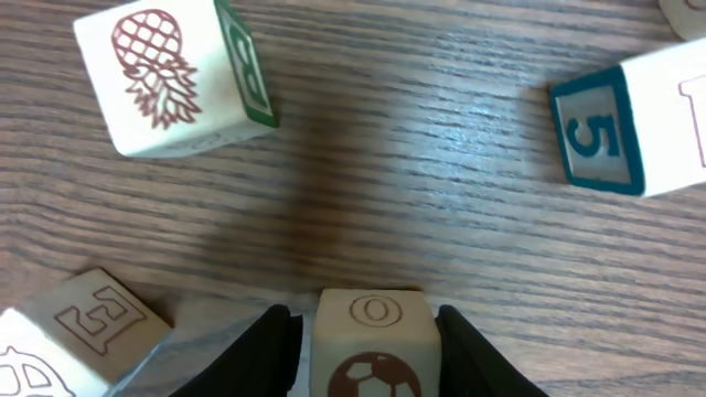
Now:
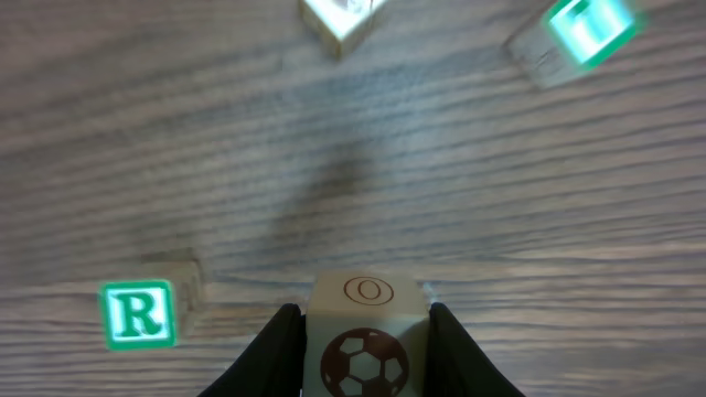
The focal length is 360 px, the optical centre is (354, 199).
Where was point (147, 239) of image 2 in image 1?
out of view
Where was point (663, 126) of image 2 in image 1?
out of view
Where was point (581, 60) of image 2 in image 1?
out of view
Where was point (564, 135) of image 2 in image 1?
out of view
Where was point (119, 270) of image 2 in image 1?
out of view
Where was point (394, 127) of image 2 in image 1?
out of view
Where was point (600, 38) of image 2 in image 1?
out of view
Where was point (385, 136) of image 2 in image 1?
out of view
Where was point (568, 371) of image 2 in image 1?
out of view
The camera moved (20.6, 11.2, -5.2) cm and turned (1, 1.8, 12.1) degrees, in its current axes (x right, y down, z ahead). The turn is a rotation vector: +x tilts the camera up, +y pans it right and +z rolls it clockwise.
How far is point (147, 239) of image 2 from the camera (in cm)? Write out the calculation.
Match in image 1: out of view, so can't triangulate
Depth ≈ 17.6 cm
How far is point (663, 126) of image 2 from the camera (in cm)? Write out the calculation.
Match in image 1: out of view, so can't triangulate
Depth ≈ 17.7 cm
